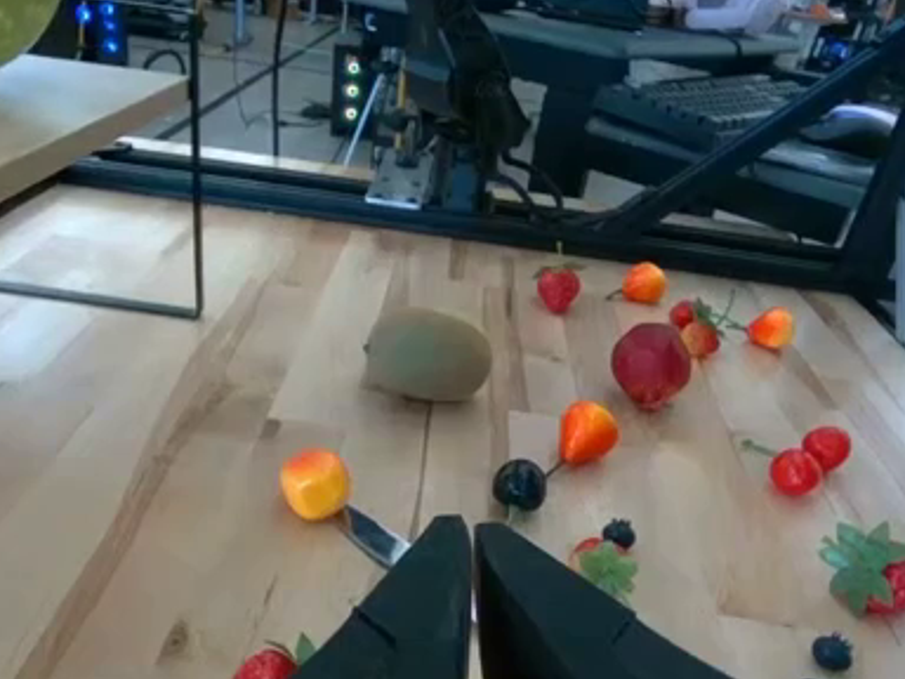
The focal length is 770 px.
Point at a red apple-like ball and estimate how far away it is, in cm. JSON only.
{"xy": [649, 354], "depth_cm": 45.1}
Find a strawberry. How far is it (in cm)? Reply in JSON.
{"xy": [875, 583], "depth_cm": 32.6}
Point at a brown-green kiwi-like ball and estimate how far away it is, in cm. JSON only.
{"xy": [425, 350], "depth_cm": 42.3}
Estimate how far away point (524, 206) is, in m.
0.72
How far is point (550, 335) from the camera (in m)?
0.54
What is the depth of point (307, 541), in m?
0.33
